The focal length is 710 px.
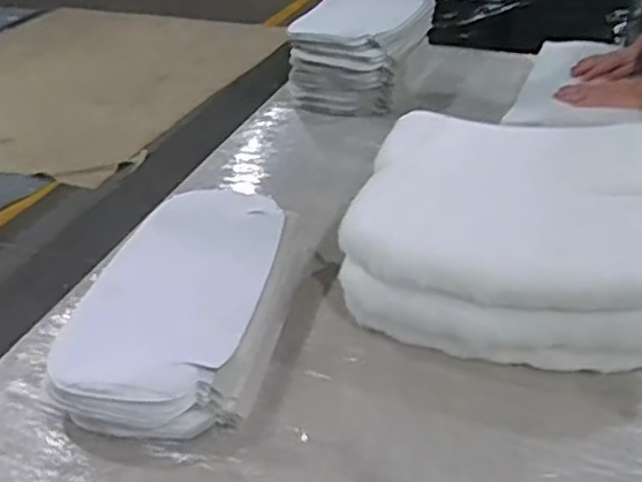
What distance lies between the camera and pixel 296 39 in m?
1.632

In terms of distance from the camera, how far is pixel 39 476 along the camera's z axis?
0.883 m

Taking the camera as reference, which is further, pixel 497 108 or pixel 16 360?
pixel 497 108

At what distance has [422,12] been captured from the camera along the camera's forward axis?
5.830 ft

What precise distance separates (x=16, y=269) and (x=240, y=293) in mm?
1723

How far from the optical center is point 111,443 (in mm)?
918

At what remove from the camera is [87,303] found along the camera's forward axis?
3.583 feet

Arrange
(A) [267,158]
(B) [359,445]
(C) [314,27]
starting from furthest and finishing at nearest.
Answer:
(C) [314,27], (A) [267,158], (B) [359,445]

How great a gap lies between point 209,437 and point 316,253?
426mm

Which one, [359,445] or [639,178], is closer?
[359,445]

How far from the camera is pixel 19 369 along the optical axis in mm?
1040

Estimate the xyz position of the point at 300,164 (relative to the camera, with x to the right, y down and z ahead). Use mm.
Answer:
(-45, -166, 1521)

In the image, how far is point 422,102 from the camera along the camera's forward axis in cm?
169.4

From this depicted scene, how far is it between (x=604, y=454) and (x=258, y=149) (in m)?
1.019

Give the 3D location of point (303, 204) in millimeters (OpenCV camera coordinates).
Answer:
(-35, -74, 1435)

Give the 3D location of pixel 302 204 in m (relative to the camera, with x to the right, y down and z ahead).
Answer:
(-0.038, -0.075, 1.438)

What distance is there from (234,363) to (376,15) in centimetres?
108.6

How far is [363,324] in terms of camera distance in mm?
1054

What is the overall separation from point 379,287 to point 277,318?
0.175 metres

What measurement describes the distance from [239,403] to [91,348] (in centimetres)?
22.2

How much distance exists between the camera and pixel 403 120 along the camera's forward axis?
1.276 metres

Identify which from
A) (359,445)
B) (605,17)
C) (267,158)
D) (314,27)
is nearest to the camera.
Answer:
(359,445)

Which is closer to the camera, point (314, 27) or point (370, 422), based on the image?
point (370, 422)
